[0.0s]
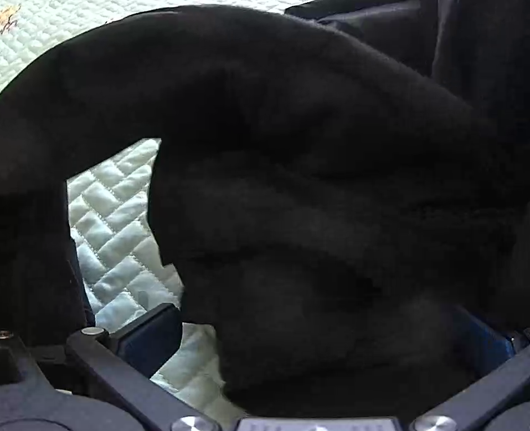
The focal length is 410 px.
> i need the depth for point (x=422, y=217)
around 14.7 cm
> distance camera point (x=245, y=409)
around 15.5 cm
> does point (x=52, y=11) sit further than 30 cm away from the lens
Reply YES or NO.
YES
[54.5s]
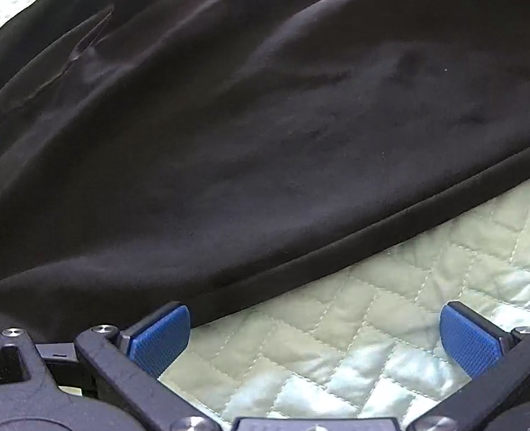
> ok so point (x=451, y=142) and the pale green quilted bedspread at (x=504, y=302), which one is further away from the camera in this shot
point (x=451, y=142)
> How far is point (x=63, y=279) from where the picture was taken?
around 19.7 cm
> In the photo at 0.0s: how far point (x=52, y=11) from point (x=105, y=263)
around 46.5 cm
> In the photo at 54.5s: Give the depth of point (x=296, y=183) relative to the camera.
around 19.0 cm
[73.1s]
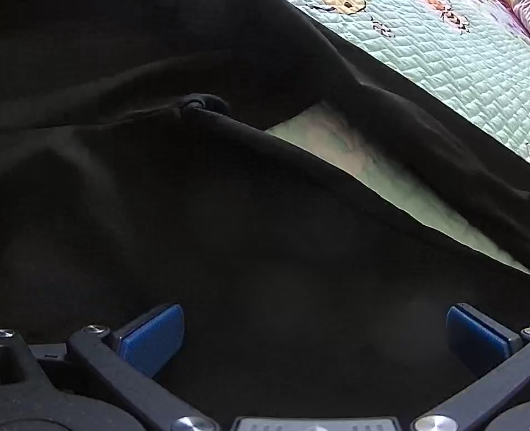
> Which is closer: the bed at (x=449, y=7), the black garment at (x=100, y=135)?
the black garment
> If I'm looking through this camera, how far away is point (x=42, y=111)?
around 16.9 cm
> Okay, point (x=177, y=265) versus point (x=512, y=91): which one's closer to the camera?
point (x=177, y=265)
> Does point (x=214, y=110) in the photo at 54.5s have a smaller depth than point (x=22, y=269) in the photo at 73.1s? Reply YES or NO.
NO
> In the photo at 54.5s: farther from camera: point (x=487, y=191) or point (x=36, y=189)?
point (x=36, y=189)
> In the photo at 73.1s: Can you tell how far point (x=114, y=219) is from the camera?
around 15.8 cm
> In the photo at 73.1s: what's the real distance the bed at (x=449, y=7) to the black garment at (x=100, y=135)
around 70.9 cm
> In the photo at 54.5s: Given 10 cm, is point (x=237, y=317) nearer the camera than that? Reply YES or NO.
NO
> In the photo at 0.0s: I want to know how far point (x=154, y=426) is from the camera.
around 6.4 cm
